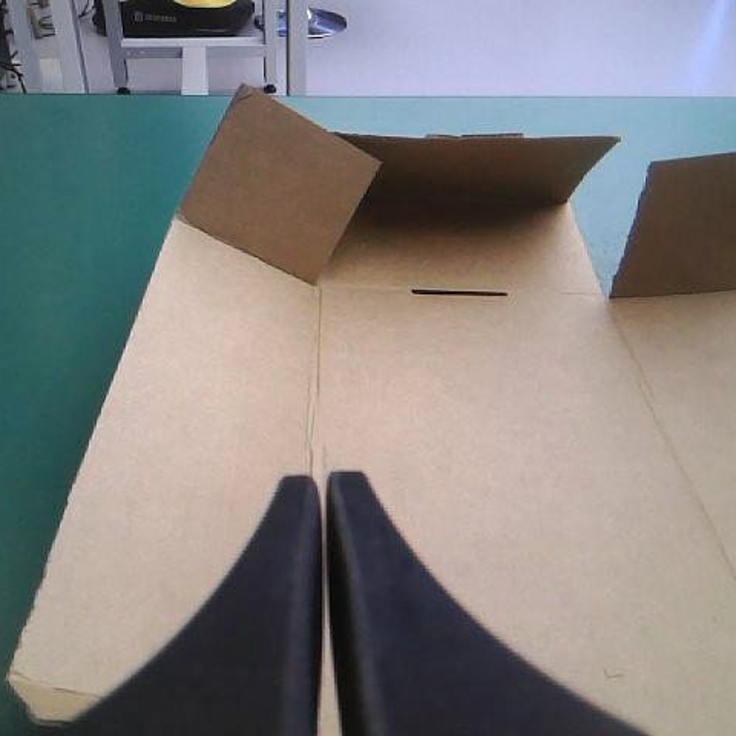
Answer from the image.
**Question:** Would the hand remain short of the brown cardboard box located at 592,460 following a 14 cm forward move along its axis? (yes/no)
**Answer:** yes

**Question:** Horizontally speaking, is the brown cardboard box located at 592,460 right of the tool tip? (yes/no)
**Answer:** yes

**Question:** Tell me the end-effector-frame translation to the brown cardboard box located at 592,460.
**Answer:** 13.2 cm right / 11.4 cm down / 21.4 cm forward

